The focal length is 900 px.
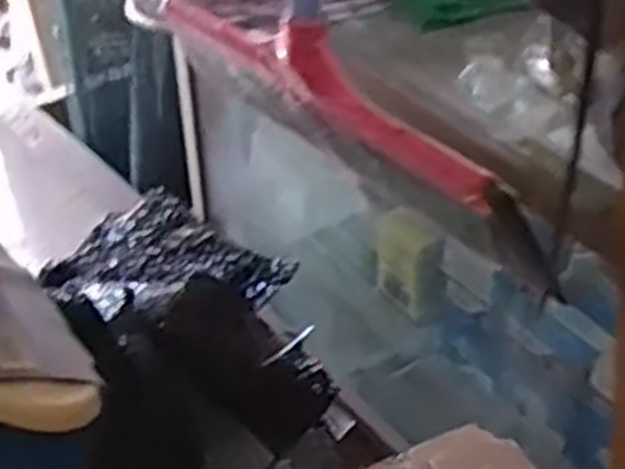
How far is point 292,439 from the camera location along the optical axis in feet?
1.978

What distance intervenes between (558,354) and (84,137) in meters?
0.908

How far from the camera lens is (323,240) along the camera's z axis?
96.3 cm

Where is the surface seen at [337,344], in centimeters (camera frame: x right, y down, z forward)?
(2.7, 11.3, 92.3)

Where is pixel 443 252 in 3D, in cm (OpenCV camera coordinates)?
(10.7, 1.5, 73.1)

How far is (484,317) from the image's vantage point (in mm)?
697

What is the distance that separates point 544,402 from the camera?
673mm

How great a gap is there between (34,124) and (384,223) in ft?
2.373

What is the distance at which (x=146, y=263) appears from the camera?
2.436ft

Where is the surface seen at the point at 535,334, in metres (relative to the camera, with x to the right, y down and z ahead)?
(0.166, 0.074, 0.654)

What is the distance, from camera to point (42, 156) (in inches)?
53.60

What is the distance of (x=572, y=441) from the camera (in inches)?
25.92

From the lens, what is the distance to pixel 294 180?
98.2 centimetres

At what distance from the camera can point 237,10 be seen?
0.784m

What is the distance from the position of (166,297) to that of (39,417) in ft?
1.017

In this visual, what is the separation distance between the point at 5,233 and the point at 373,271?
6.101 ft
